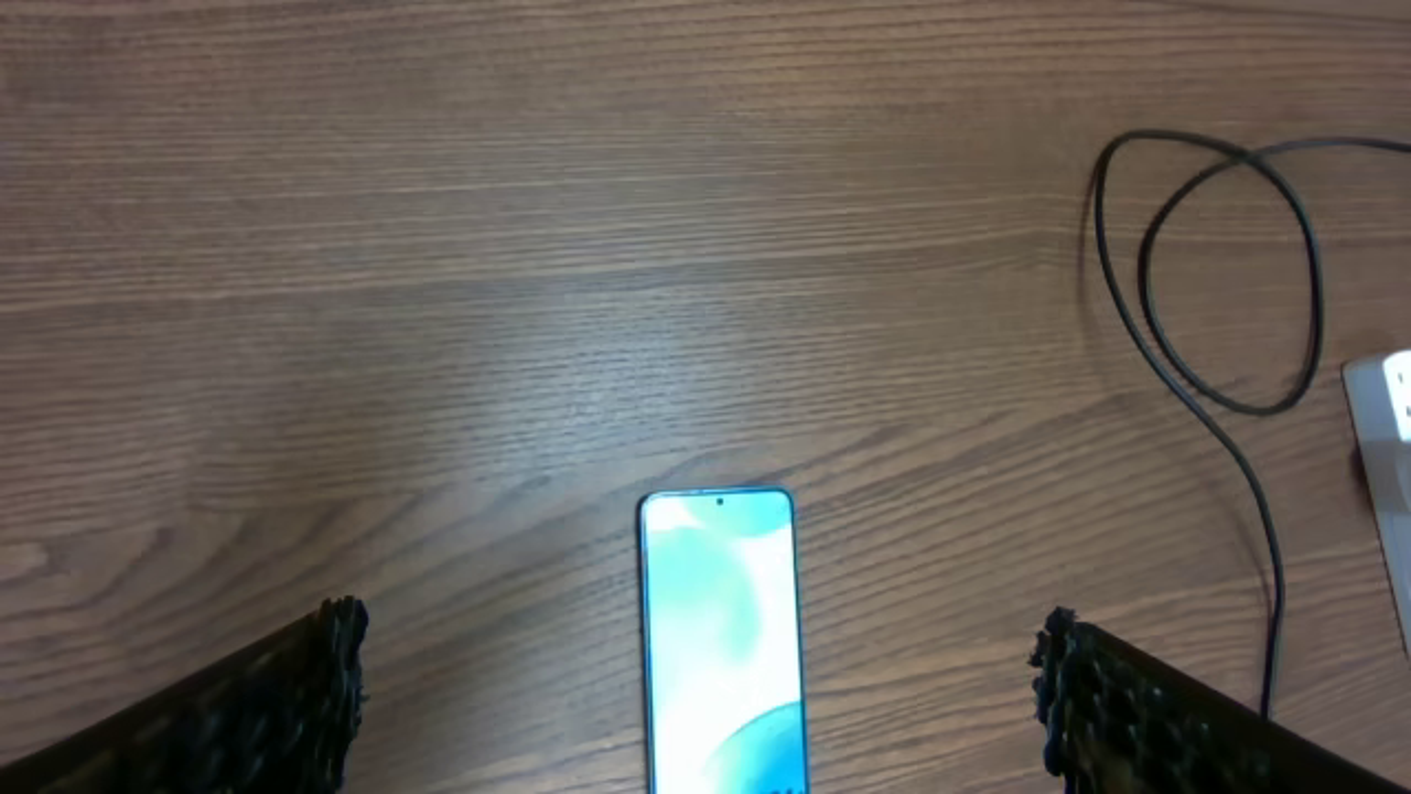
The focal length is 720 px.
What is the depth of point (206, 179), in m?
0.30
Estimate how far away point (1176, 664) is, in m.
0.42
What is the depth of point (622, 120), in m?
0.35
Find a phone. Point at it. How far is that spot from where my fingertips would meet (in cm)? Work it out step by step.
Where the fingertips would meet: at (700, 652), depth ≈ 9.5 cm
Phone: at (728, 726), depth ≈ 32.8 cm
Ahead = object depth - fingertip depth = 32.8 - 9.5 = 23.3 cm
Right of the fingertips ≈ 1.1 cm
Down from the fingertips ≈ 11.7 cm
Distance = √(ahead² + right² + down²) = √(23.3² + 1.1² + 11.7²) = 26.1 cm
